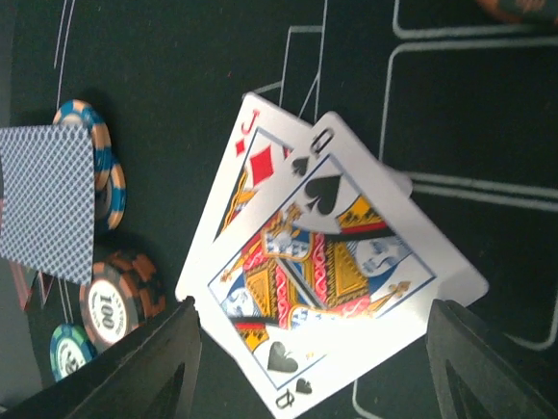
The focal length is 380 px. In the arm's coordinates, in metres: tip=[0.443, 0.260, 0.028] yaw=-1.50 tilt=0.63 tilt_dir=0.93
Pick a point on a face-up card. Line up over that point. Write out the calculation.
Face-up card: pixel (323, 278)
Where the gripper would land: (340, 301)
Gap right in the image ≈ -0.006 m
Gap up in the image ≈ 0.005 m
Image right, in the arm's axes = (cos(yaw), sin(yaw)) = (cos(-1.50), sin(-1.50)) = (0.071, -0.997)
Image up, in the arm's axes = (-sin(yaw), cos(yaw)) = (0.997, 0.071)
Move = gap right × image right + gap up × image up = -0.006 × (0.071, -0.997) + 0.005 × (0.997, 0.071) = (0.005, 0.006) m
Target = tip + move = (0.443, 0.260) + (0.005, 0.006) = (0.448, 0.266) m
Length of the move = √(0.005² + 0.006²) = 0.008 m
Already lined up (within 0.02 m)? 0.008 < 0.02, so yes
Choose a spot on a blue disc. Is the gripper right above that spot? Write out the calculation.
Blue disc: pixel (71, 351)
Where the gripper would land: (340, 301)
Gap right in the image ≈ -0.135 m
Gap up in the image ≈ -0.047 m
Image right, in the arm's axes = (cos(yaw), sin(yaw)) = (cos(-1.50), sin(-1.50)) = (0.071, -0.997)
Image up, in the arm's axes = (-sin(yaw), cos(yaw)) = (0.997, 0.071)
Move = gap right × image right + gap up × image up = -0.135 × (0.071, -0.997) + (-0.047) × (0.997, 0.071) = (-0.056, 0.131) m
Target = tip + move = (0.443, 0.260) + (-0.056, 0.131) = (0.387, 0.391) m
Length of the move = √((-0.056)² + 0.131²) = 0.142 m
Lined up (within 0.02 m)? 0.142 ≥ 0.02, so no
